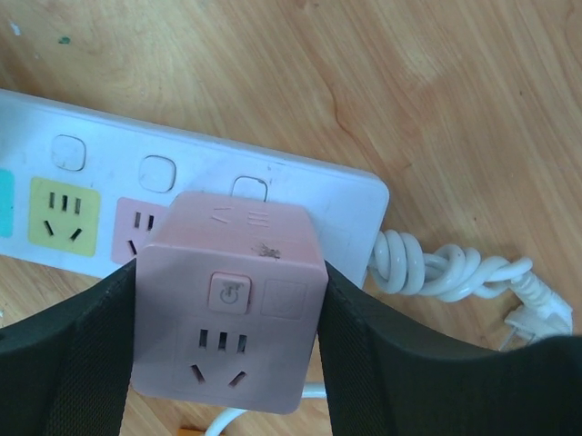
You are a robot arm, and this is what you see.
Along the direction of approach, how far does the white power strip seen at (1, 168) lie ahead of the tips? Roughly 0.050 m.
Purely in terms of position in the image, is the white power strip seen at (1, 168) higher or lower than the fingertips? Higher.
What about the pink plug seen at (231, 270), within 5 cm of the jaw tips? Yep.
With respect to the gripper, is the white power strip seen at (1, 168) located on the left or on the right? Left.
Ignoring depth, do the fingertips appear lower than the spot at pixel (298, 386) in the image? Nope.
